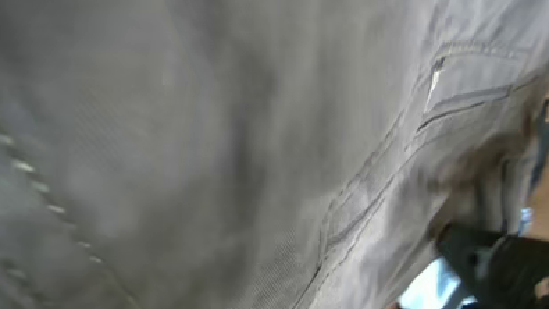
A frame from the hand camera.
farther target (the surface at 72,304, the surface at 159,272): The surface at 159,272
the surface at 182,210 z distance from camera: 0.11 m
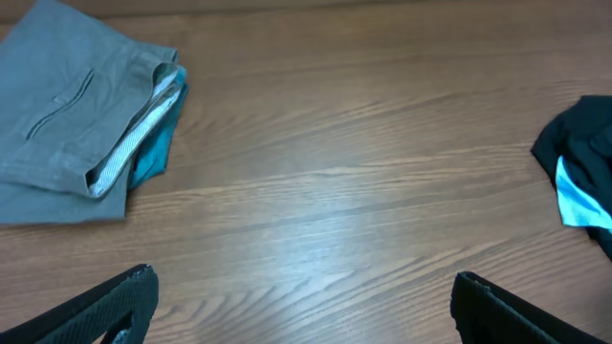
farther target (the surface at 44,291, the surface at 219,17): The surface at 219,17
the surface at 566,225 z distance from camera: 0.51 m
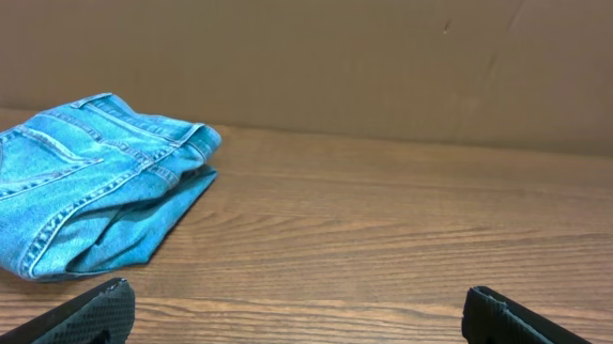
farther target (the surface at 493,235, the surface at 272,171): The surface at 272,171
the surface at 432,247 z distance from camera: 0.39 m
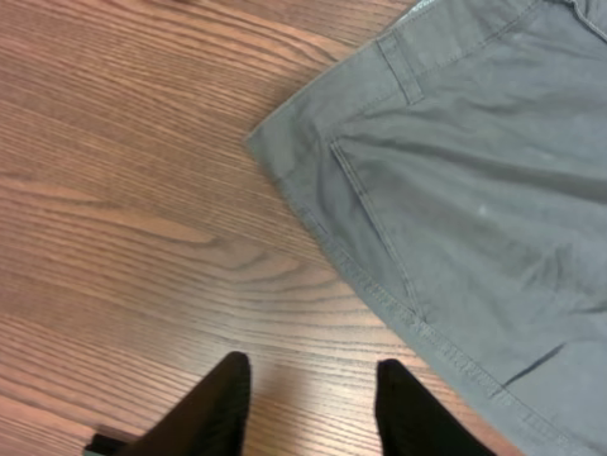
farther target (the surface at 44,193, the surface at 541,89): The surface at 44,193
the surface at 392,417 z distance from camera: 0.08 m
